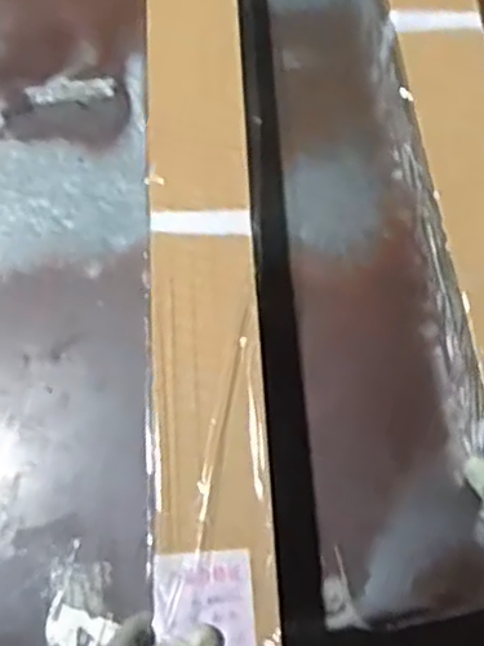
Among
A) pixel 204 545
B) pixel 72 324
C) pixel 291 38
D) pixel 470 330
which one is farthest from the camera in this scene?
pixel 291 38

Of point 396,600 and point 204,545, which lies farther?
point 396,600

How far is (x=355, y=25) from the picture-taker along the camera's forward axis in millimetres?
917

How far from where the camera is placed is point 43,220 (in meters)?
0.842

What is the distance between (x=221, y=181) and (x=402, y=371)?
0.259 meters

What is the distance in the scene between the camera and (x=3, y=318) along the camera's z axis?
0.817m

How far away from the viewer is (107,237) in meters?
0.842

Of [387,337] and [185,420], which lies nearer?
[185,420]

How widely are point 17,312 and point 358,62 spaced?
465 millimetres

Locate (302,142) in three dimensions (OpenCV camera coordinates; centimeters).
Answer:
(6.6, -19.6, 87.5)

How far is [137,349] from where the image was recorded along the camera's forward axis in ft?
2.592

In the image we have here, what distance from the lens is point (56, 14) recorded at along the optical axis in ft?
3.009

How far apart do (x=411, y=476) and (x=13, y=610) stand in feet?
1.220

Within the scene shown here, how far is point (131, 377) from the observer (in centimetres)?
78.4

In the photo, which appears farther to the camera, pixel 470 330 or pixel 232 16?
pixel 232 16

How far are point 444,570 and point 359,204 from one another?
37.1cm

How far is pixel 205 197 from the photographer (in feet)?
2.661

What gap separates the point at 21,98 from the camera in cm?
89.0

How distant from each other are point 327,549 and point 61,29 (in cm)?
62.3

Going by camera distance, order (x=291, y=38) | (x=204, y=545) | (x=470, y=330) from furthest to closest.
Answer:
(x=291, y=38)
(x=470, y=330)
(x=204, y=545)

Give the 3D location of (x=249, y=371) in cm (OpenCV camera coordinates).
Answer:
(0.7, 4.0, 70.0)

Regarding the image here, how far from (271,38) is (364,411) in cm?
42.5

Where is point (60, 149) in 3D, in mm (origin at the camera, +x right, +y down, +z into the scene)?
(-195, -187, 876)
